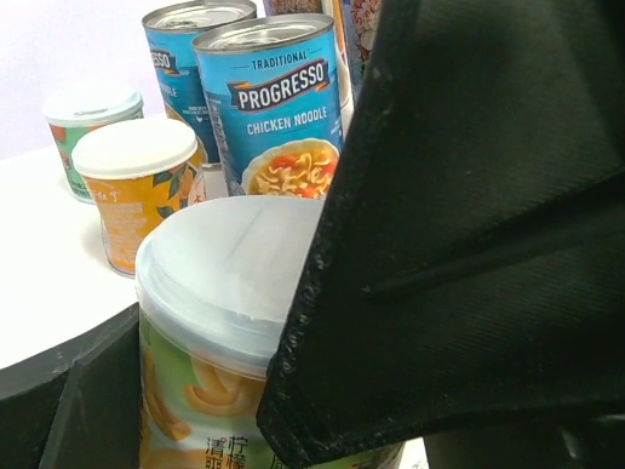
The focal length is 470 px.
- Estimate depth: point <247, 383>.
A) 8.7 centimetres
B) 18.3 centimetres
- A
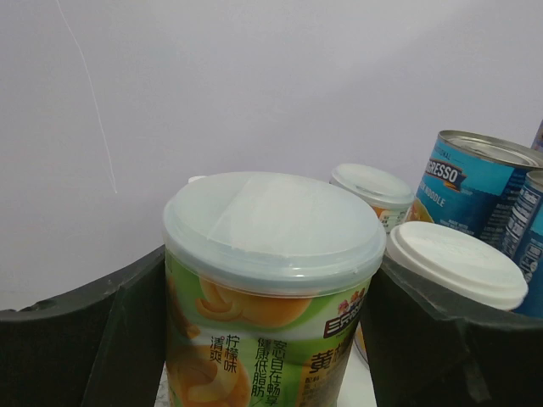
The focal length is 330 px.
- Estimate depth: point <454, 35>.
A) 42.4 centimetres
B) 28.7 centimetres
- A
